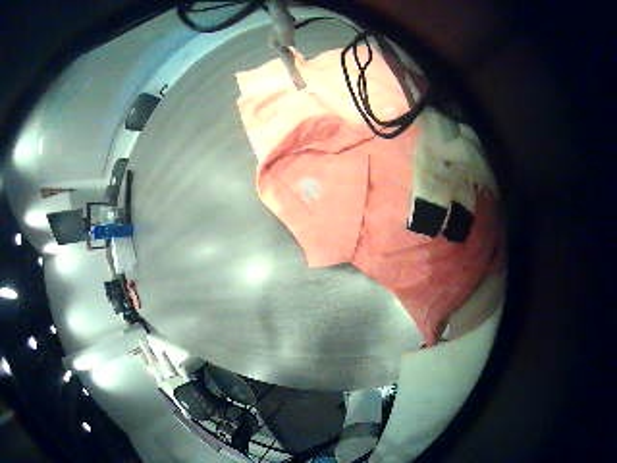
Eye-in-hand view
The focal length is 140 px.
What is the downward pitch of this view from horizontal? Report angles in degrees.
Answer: 80
